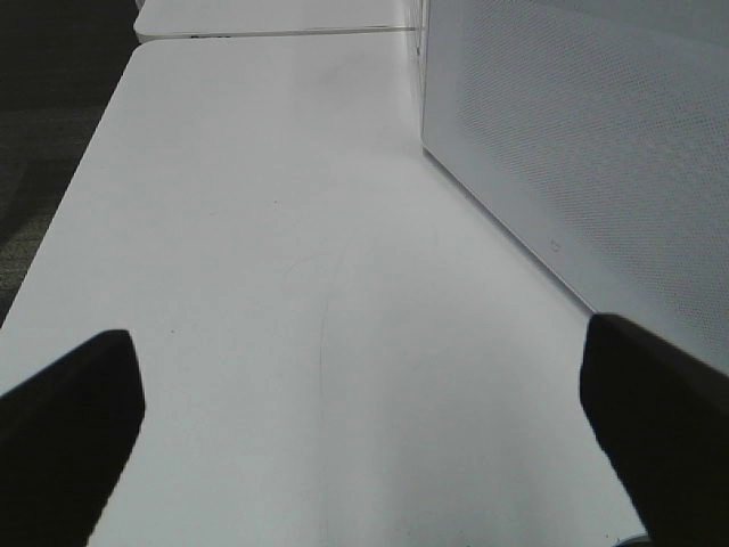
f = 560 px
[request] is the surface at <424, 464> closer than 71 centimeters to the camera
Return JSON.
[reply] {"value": true}
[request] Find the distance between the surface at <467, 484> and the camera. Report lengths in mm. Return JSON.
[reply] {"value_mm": 351}
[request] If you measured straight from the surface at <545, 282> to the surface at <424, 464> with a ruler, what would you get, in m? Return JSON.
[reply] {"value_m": 0.177}
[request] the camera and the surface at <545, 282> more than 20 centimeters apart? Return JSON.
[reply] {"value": true}
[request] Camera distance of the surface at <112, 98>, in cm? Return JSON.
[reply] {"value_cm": 65.3}
